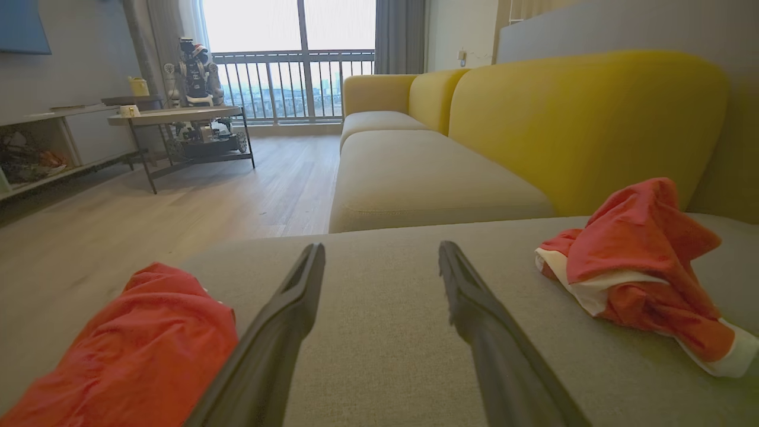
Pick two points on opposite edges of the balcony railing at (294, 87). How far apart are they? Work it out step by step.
Physical size ≈ 74.5 cm
Endpoints: (293, 50), (295, 122)
Size in the image = √((295 - 293)² + (122 - 50)²) = 72 px
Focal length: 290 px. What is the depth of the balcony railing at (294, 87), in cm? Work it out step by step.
Distance from the camera = focal length · physical size / size in the image = 290 · 74.5 / 72 = 300.1 cm
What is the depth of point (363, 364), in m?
0.252
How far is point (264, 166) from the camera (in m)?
2.131
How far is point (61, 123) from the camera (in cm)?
155.4
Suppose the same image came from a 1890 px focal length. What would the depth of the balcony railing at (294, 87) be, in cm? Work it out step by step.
Distance from the camera = focal length · physical size / size in the image = 1890 · 74.5 / 72 = 1955.6 cm
